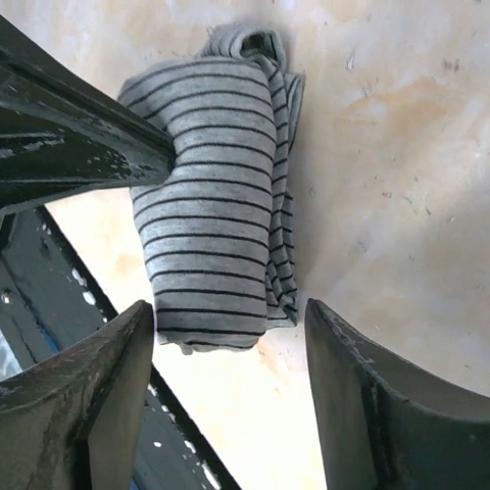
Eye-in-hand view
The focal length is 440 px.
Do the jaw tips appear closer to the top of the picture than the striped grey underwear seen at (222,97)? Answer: no
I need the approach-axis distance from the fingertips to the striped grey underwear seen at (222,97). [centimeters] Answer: 5.3 centimeters
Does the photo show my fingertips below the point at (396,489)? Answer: no
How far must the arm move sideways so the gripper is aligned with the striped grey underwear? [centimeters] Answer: left by 0.3 centimeters
